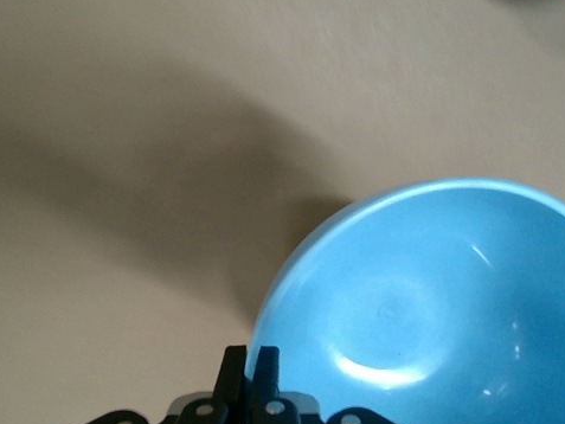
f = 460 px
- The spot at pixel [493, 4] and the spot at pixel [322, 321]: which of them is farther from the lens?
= spot at pixel [493, 4]
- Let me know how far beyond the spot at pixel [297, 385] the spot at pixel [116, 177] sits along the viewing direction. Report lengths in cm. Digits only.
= 11.0
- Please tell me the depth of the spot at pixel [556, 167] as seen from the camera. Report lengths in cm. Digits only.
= 34.8
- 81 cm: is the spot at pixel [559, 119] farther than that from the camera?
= No
